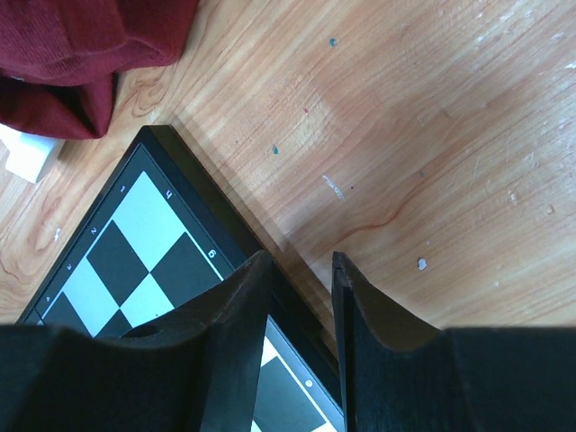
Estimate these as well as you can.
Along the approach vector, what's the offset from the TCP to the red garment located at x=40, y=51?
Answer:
2.0 cm
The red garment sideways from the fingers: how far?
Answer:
Left 7.0 cm
